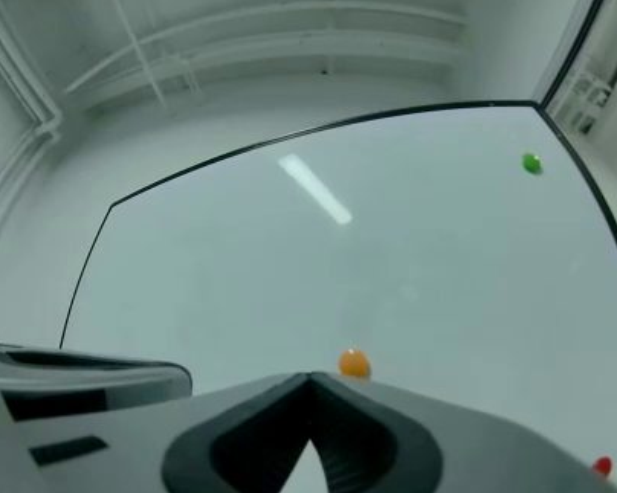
### Quick one: point x=125, y=254 or point x=365, y=356, which is farther out from the camera?
The more distant is point x=125, y=254.

### is point x=520, y=295 more distant from the lens than point x=287, y=67
No

### Which one's further back, point x=193, y=156 or point x=428, y=251?
Point x=193, y=156 is deeper.

### Depth estimate for point x=498, y=292, please. In centimeters, please.
Depth: 19.6 centimeters.

